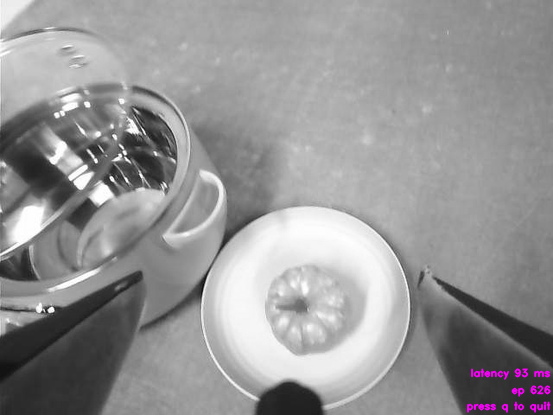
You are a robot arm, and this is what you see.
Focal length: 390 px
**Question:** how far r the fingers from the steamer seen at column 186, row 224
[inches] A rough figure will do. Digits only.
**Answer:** 9

